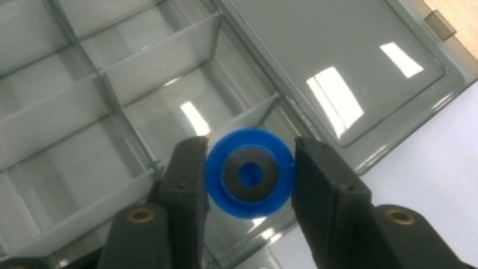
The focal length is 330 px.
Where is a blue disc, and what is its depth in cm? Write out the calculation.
Position in the image: (248, 203)
Endpoints: (250, 129), (250, 217)
Apparent span = 217 - 129 = 88 px
Real span ≈ 2.4 cm
Depth = focal length · real span / apparent span = 330 · 2.4 / 88 = 9.0 cm
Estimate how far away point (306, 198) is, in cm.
8.3
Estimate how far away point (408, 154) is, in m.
0.191
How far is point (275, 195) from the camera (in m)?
0.088
